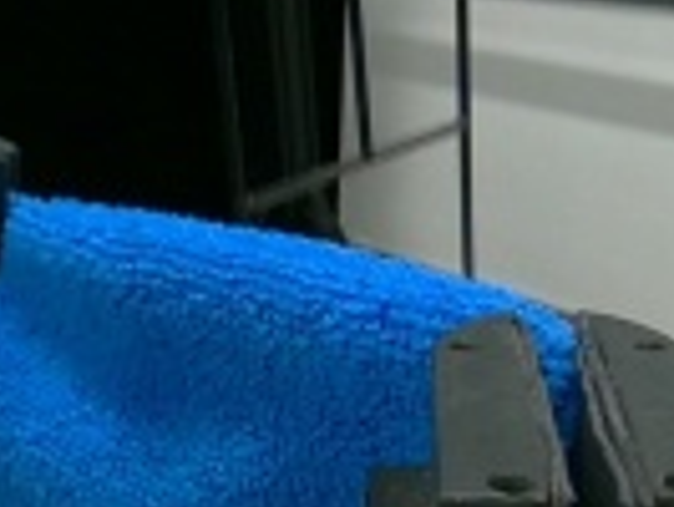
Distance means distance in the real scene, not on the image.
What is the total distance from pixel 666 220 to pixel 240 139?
2.170ft

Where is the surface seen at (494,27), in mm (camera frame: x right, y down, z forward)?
(249, -350, 1733)

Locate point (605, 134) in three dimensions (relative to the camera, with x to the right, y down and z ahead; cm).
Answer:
(40.8, -17.9, 164.9)

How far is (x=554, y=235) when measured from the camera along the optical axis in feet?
5.84

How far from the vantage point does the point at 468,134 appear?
166.8cm

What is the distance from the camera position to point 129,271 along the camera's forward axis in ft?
0.56

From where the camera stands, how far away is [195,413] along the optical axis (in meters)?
0.16

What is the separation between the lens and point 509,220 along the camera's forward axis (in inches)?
72.38

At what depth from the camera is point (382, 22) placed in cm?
189.8

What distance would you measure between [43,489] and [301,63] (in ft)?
4.85

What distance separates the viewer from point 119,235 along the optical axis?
0.18m

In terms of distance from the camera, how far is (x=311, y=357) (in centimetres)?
14.1
